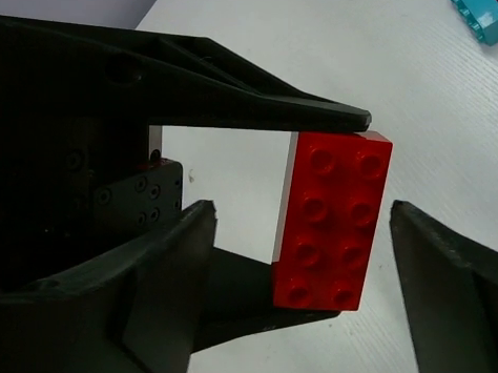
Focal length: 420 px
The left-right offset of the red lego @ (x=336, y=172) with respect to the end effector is 1.1 cm to the right.
